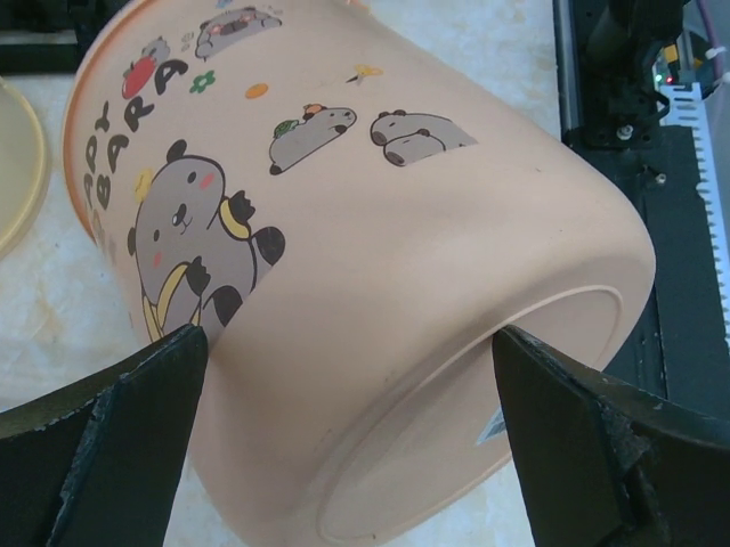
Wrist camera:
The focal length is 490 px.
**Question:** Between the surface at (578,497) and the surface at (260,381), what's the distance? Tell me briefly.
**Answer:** Best guess: 8.3 centimeters.

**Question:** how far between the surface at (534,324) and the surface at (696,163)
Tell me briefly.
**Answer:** 40.8 centimeters or so.

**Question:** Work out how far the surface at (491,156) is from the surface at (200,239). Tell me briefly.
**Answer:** Approximately 9.3 centimeters.

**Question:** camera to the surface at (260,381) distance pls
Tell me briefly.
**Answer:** I'd estimate 13.8 centimeters.

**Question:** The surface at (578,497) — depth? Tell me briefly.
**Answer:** Its depth is about 9.4 centimeters.

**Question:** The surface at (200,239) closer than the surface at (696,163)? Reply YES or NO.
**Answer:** YES

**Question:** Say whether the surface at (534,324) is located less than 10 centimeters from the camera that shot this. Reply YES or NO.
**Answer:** NO

